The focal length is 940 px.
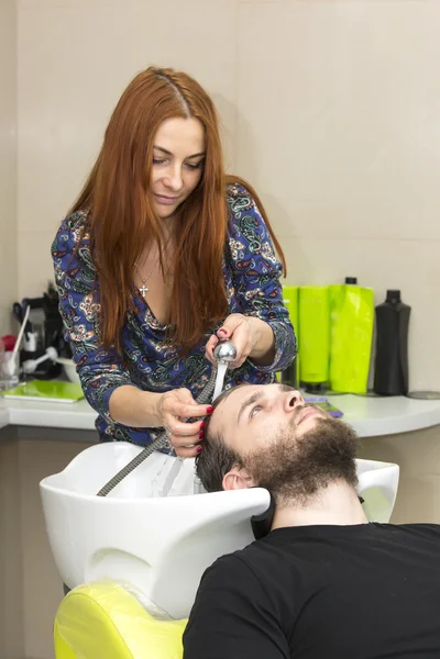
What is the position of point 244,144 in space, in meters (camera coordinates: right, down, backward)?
(0.07, -0.51, -2.58)

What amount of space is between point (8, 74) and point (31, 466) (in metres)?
1.12

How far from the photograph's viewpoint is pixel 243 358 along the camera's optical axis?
1658mm

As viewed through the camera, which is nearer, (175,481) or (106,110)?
(175,481)

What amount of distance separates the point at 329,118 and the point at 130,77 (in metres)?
0.57

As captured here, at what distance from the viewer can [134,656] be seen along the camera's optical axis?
1.26 metres

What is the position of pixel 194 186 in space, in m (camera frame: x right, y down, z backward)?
(-0.05, -0.27, -1.77)

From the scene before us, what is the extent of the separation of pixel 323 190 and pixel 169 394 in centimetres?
118

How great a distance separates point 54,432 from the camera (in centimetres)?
244

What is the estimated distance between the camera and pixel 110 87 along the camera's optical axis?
2627 millimetres

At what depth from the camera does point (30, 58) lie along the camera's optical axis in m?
2.66

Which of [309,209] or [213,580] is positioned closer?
[213,580]

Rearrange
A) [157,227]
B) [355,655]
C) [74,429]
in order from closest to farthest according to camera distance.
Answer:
[355,655], [157,227], [74,429]

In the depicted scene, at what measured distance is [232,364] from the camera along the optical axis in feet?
5.42

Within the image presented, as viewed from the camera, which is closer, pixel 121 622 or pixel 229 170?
pixel 121 622

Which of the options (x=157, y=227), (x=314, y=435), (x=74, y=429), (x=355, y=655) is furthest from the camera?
(x=74, y=429)

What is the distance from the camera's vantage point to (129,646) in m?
1.28

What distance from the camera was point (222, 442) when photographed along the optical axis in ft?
5.13

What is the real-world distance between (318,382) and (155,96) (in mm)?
1101

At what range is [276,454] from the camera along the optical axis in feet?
4.91

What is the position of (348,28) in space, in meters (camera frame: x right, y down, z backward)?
(0.34, -0.81, -2.50)

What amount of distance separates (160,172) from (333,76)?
3.24 feet

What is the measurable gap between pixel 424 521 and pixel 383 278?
0.70 metres
